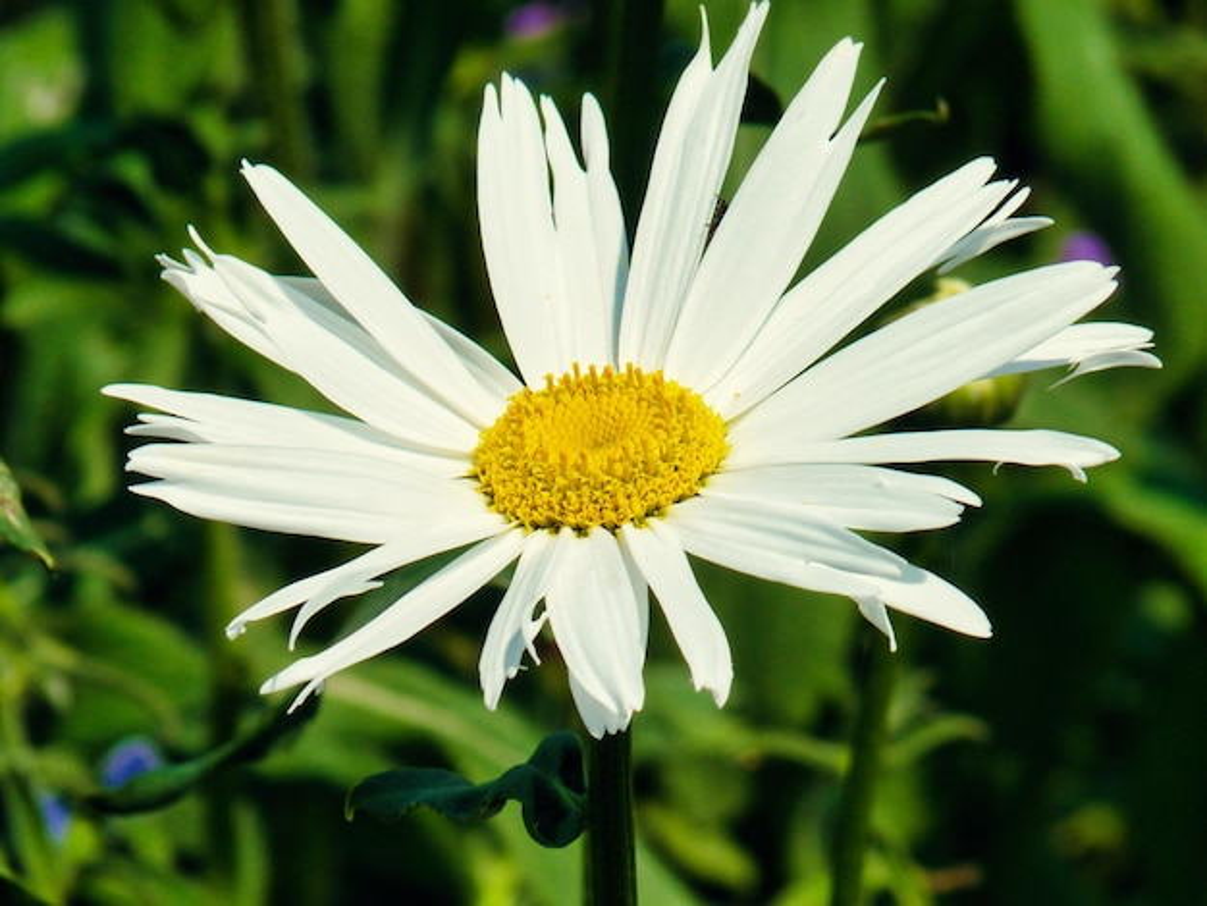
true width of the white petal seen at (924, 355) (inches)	0.3
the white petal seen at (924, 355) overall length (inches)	1.5
